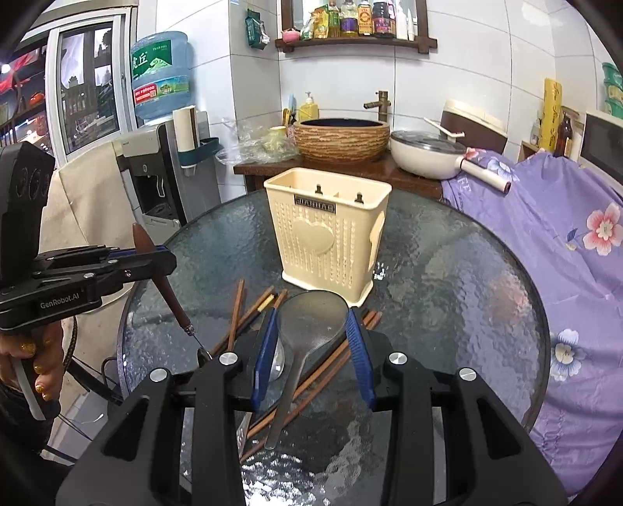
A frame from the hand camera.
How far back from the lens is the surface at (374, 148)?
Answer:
791 millimetres.
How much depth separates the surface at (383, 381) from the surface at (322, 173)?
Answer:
244 millimetres.
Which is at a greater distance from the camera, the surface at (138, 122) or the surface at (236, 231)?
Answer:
The surface at (138, 122).
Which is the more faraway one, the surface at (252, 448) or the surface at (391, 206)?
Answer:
The surface at (391, 206).
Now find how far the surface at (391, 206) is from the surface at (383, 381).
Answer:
550 millimetres.
